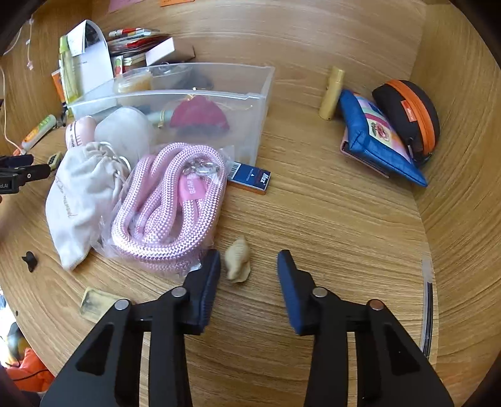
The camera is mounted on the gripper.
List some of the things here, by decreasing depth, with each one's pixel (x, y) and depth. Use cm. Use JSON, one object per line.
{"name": "gold tube", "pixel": [329, 102], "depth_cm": 27.1}
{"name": "small blue box", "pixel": [246, 177], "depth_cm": 17.3}
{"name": "blue zipper pouch", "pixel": [371, 138], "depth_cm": 17.0}
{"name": "clear plastic bin", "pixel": [216, 105], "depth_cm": 14.1}
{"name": "beige seashell", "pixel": [237, 257], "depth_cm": 12.4}
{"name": "pink rope leash", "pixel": [152, 226], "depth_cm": 11.4}

